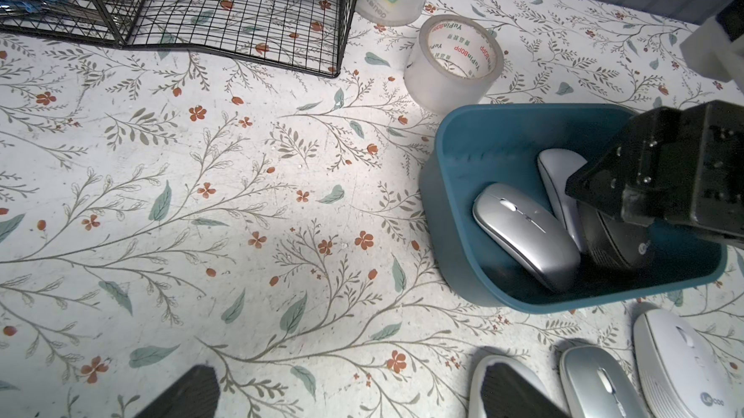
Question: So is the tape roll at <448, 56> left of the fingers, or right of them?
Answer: My answer: right.

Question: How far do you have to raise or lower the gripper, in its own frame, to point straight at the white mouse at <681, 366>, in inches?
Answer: It's 4.8 in down.

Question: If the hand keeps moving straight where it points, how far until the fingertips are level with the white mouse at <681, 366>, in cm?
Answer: The white mouse at <681, 366> is 9.4 cm ahead.

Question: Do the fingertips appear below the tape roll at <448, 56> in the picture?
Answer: Yes.

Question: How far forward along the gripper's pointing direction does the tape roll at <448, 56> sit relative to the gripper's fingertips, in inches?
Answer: Approx. 13.0 in.

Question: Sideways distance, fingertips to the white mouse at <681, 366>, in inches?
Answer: 11.0 in right or so.

